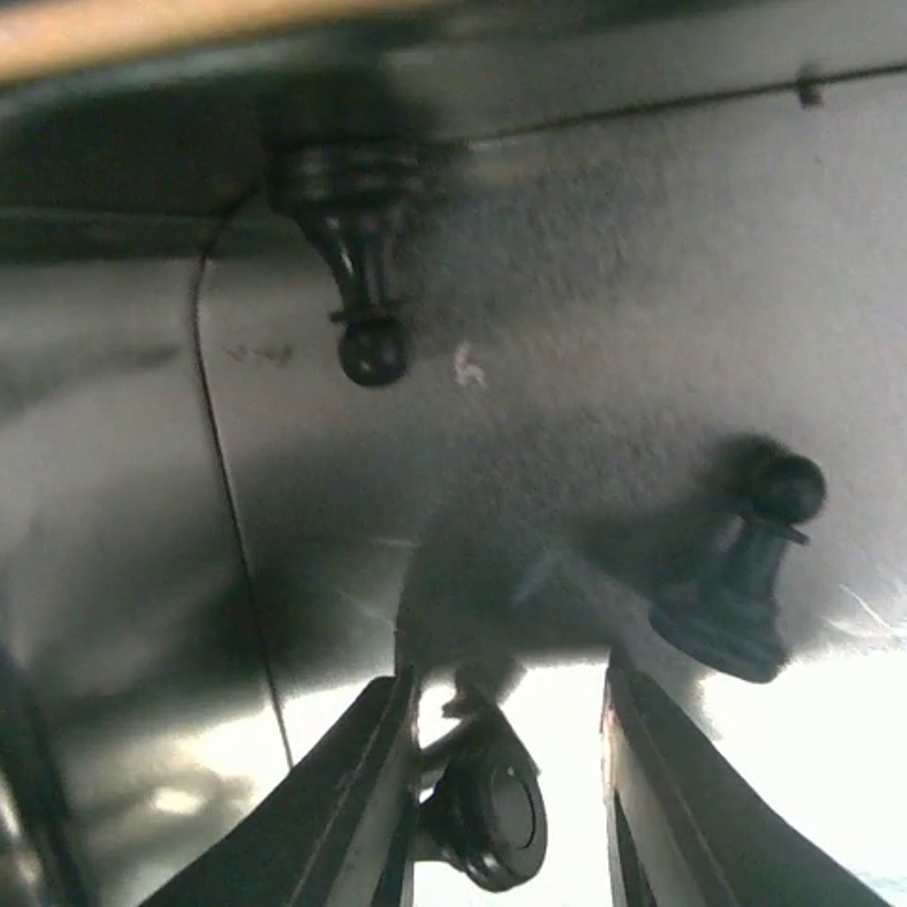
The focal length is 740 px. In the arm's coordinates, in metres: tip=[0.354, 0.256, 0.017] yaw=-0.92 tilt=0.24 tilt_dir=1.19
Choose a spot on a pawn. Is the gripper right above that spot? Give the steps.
Pawn: pixel (726, 632)
Going straight down, the gripper lands at: (514, 696)
Gap right in the image ≈ 0.026 m
Gap up in the image ≈ 0.016 m
Image right, in the arm's axes = (cos(yaw), sin(yaw)) = (cos(-0.92), sin(-0.92)) = (0.606, -0.796)
Image up, in the arm's axes = (-sin(yaw), cos(yaw)) = (0.796, 0.606)
Move = gap right · image right + gap up · image up = 0.026 · (0.606, -0.796) + 0.016 · (0.796, 0.606) = (0.028, -0.011) m
Goal = tip + move = (0.354, 0.256) + (0.028, -0.011) = (0.382, 0.245) m
Distance to move = √(0.028² + (-0.011)²) = 0.030 m
Lined up (within 0.02 m)? 0.030 ≥ 0.02, so no
